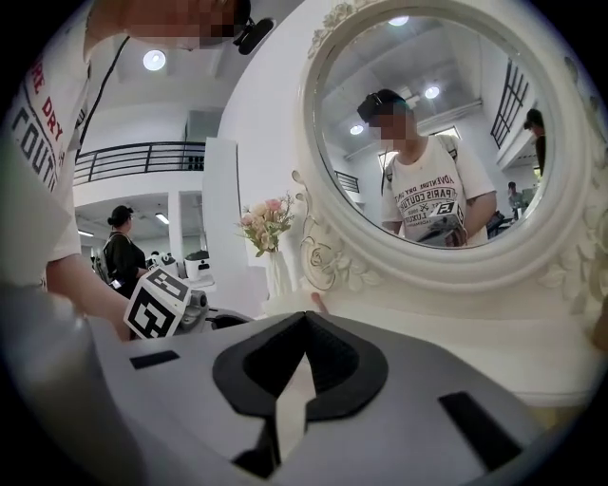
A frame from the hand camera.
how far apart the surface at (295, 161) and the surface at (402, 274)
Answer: 14.8 inches.
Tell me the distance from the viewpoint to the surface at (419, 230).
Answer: 7.5 inches.
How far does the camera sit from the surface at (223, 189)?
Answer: 38.2 inches.
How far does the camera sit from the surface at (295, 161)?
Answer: 14.8 inches.
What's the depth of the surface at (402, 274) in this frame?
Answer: 7.5 inches.
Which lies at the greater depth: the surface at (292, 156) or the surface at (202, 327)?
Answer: The surface at (292, 156).
